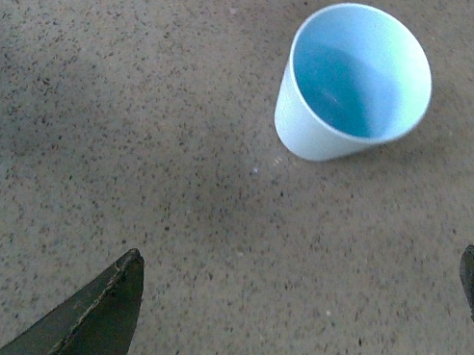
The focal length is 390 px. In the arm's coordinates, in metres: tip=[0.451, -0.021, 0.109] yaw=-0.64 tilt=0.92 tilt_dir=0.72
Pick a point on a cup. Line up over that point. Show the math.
Cup: pixel (355, 90)
Spot straight below the gripper: (216, 291)
Error right in the image: about 0.075 m
Error up in the image: about 0.124 m
Image right, in the arm's axes = (cos(yaw), sin(yaw)) = (cos(-0.64), sin(-0.64)) = (0.802, -0.597)
Image up, in the arm's axes = (-sin(yaw), cos(yaw)) = (0.597, 0.802)
Move = error right * image right + error up * image up = 0.075 * (0.802, -0.597) + 0.124 * (0.597, 0.802) = (0.134, 0.055) m
Goal = tip + move = (0.451, -0.021) + (0.134, 0.055) = (0.585, 0.034) m
Distance to move = sqrt(0.134^2 + 0.055^2) = 0.145 m
Lined up before the move (within 0.02 m)? 0.145 >= 0.02, so no
